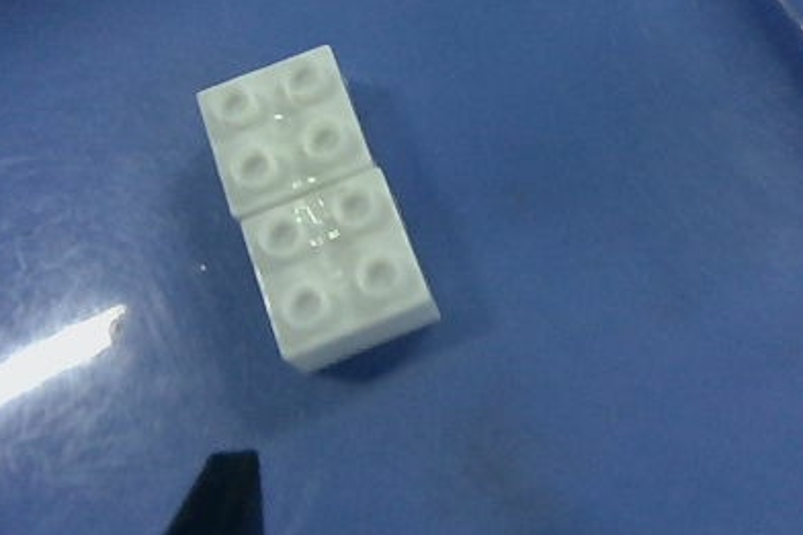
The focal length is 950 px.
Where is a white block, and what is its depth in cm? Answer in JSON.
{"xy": [336, 269], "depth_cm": 19.6}
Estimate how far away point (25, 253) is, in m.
0.224
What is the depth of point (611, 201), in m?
0.219
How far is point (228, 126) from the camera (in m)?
0.211
